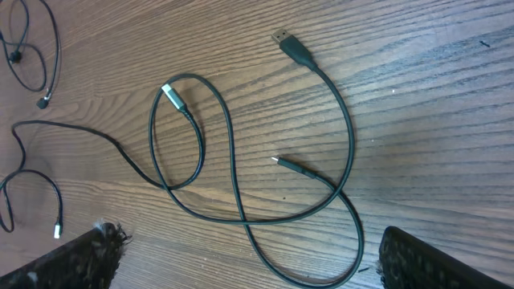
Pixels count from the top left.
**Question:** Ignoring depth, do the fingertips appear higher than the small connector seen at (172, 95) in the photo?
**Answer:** no

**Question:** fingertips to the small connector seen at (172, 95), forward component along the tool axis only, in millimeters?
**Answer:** 214 millimeters

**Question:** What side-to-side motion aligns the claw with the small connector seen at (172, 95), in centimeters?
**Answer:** left: 9.3 centimeters

